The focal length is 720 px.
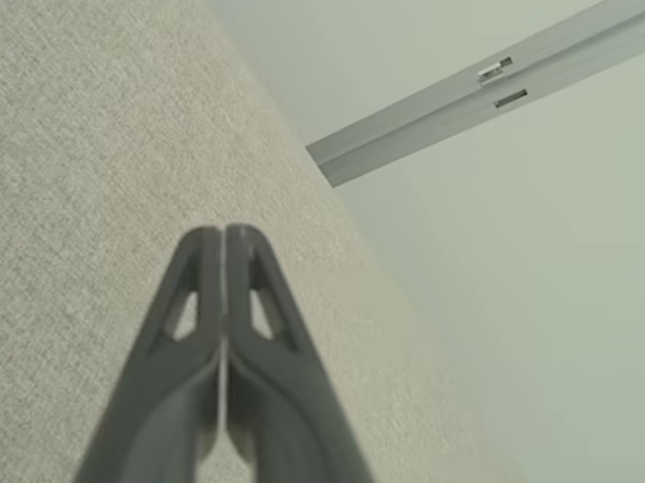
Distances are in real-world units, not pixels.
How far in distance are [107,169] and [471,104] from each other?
59.1cm

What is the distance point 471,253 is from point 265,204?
58.8 centimetres

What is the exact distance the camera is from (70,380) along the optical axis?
0.195m

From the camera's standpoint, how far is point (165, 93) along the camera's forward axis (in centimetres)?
30.6

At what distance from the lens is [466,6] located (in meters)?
0.705

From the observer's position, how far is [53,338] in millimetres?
194

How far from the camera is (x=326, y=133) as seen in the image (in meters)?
0.819

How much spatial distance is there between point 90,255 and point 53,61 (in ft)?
0.241

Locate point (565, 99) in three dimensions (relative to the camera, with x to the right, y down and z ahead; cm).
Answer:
(24.4, -14.4, 76.6)

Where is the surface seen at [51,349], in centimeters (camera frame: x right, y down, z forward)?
(-7.5, 3.1, 19.3)

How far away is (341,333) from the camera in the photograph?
0.379m

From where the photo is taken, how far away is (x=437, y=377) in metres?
0.509

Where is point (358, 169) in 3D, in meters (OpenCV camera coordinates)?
(0.042, -0.083, 0.844)

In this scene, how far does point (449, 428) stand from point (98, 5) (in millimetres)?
346

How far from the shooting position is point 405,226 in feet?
2.951

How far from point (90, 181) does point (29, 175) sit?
28mm

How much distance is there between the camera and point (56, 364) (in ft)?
0.631
